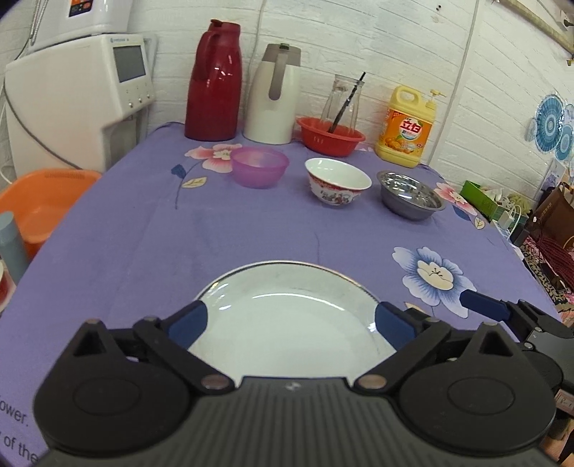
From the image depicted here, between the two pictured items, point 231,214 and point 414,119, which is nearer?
point 231,214

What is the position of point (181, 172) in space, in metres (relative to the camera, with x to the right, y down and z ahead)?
(-0.196, -0.113, 0.418)

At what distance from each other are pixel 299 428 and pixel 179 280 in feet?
0.772

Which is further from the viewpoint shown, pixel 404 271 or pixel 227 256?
pixel 404 271

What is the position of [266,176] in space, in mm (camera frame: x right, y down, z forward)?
(-48, -97, 412)

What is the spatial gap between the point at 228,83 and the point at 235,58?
6.9 centimetres

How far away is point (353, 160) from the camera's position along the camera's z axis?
26.35 inches

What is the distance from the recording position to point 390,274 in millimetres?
328

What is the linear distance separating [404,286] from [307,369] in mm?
185

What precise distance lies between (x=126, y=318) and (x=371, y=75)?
828mm

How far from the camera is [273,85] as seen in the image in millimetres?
511

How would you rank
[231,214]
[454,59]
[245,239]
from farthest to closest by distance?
[454,59]
[231,214]
[245,239]

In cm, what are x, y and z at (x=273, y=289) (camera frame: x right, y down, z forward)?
(-2.0, 4.3, 22.7)

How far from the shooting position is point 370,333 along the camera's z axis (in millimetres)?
212

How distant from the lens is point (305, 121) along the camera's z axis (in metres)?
0.679

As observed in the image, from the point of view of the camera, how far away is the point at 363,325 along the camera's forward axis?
8.57 inches

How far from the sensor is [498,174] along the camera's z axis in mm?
920

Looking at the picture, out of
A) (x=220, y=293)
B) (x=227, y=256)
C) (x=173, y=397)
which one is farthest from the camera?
(x=227, y=256)

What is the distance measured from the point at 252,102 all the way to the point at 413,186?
42.0 cm

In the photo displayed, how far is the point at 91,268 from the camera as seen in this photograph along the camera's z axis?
0.225 metres

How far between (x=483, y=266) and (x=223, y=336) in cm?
44.3

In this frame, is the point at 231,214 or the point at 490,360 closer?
the point at 490,360

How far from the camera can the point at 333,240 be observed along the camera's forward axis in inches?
14.14
